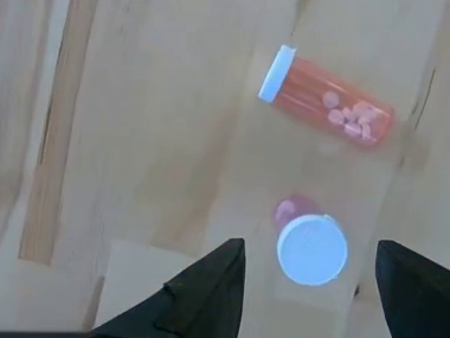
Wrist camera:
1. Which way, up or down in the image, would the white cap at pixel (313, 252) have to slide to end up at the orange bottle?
up
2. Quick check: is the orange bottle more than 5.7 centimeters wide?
No.
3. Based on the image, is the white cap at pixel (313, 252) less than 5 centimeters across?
Yes.
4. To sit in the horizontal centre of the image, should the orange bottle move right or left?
left
